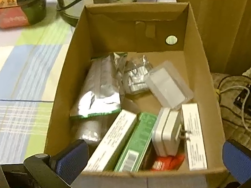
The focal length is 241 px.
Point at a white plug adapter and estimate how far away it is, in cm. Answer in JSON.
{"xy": [168, 132], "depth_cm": 34.3}
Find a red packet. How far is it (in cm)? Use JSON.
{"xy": [167, 163], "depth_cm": 36.2}
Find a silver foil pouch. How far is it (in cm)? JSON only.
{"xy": [96, 94], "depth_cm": 37.2}
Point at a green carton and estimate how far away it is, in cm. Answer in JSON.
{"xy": [139, 142], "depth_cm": 34.2}
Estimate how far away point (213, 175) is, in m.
0.25
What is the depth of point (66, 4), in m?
0.56
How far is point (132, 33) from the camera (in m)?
0.51
